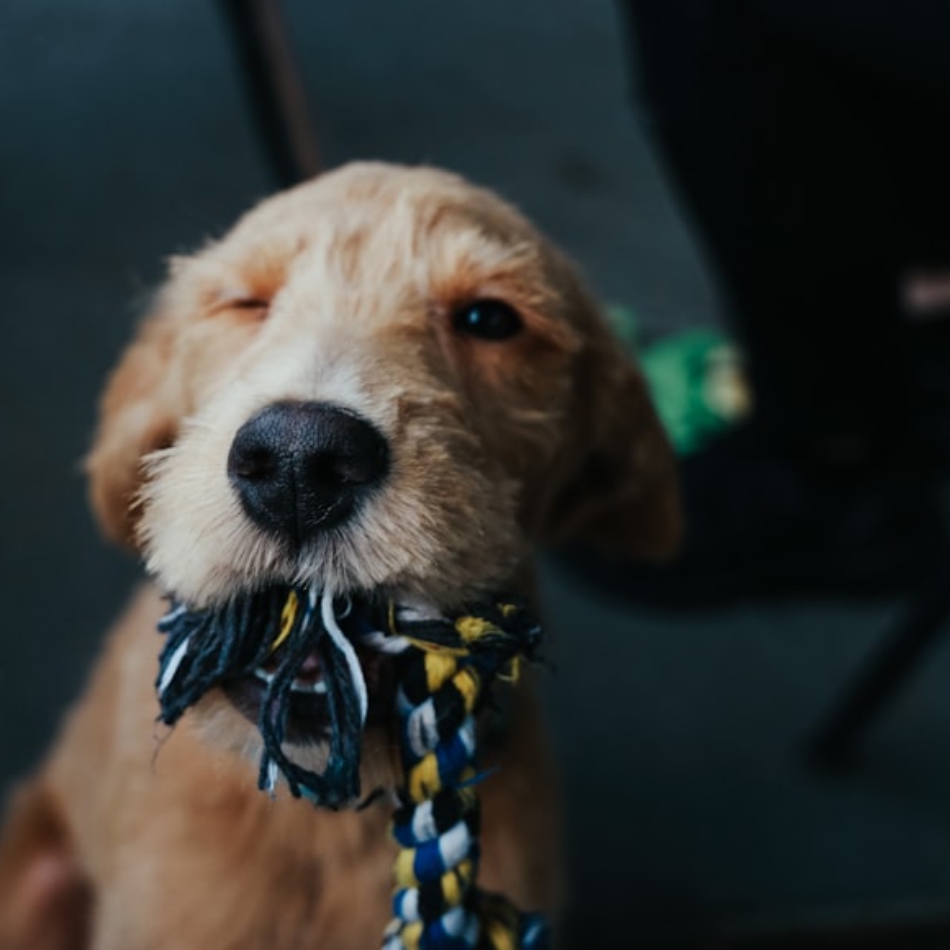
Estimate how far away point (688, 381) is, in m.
0.855
